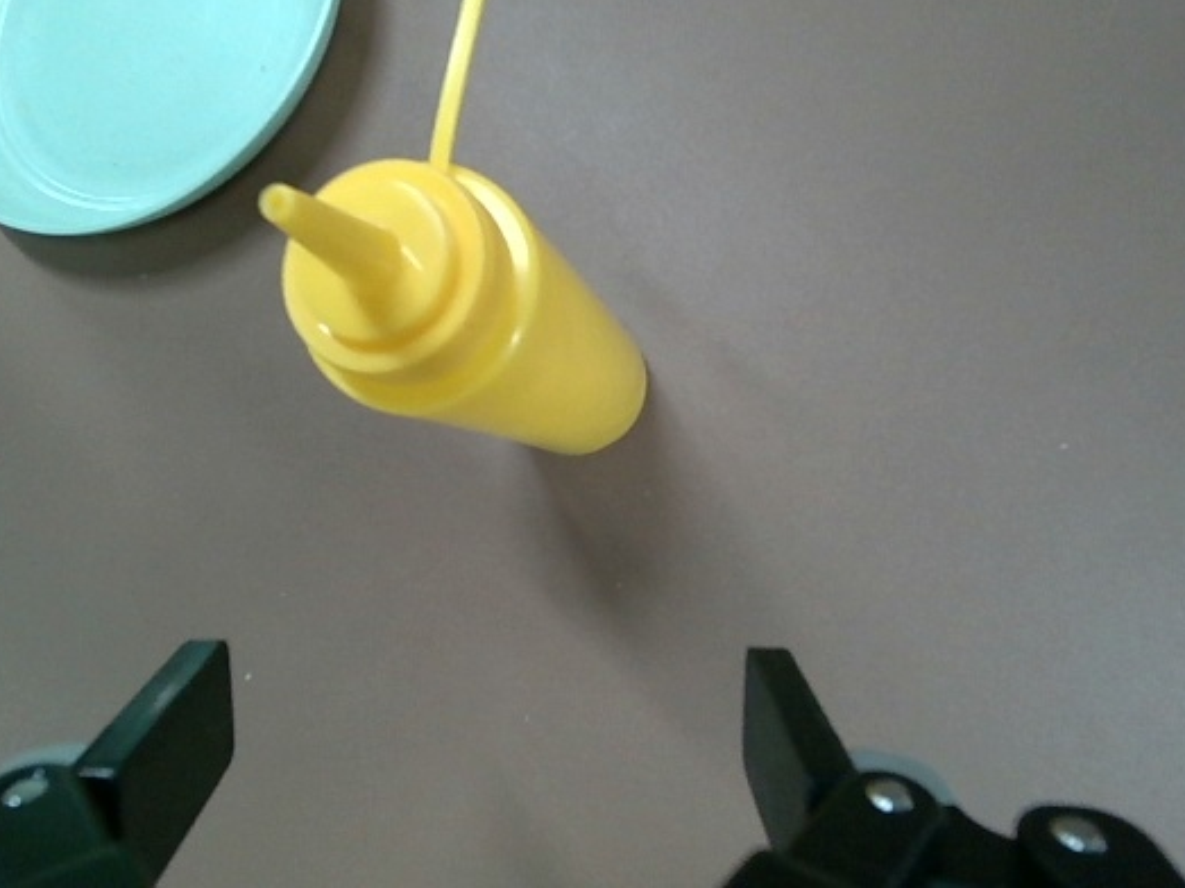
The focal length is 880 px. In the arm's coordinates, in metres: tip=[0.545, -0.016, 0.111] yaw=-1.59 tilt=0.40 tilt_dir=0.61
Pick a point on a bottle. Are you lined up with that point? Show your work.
Bottle: at (456, 306)
Going straight down, the gripper lands at: (606, 611)
Gap right in the image ≈ 0.004 m
Gap up in the image ≈ 0.061 m
Image right, in the arm's axes = (cos(yaw), sin(yaw)) = (cos(-1.59), sin(-1.59)) = (-0.019, -1.000)
Image up, in the arm's axes = (-sin(yaw), cos(yaw)) = (1.000, -0.019)
Move = gap right × image right + gap up × image up = 0.004 × (-0.019, -1.000) + 0.061 × (1.000, -0.019) = (0.061, -0.005) m
Target = tip + move = (0.545, -0.016) + (0.061, -0.005) = (0.606, -0.021) m
Distance to move = √(0.061² + (-0.005)²) = 0.061 m
Lined up (within 0.02 m)? 0.061 ≥ 0.02, so no
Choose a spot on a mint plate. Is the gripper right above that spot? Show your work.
Mint plate: at (116, 19)
Going straight down, the gripper lands at: (606, 611)
Gap right in the image ≈ -0.201 m
Gap up in the image ≈ 0.236 m
Image right, in the arm's axes = (cos(yaw), sin(yaw)) = (cos(-1.59), sin(-1.59)) = (-0.019, -1.000)
Image up, in the arm's axes = (-sin(yaw), cos(yaw)) = (1.000, -0.019)
Move = gap right × image right + gap up × image up = -0.201 × (-0.019, -1.000) + 0.236 × (1.000, -0.019) = (0.240, 0.197) m
Target = tip + move = (0.545, -0.016) + (0.240, 0.197) = (0.785, 0.181) m
Distance to move = √(0.240² + 0.197²) = 0.310 m
Lined up (within 0.02 m)? 0.310 ≥ 0.02, so no
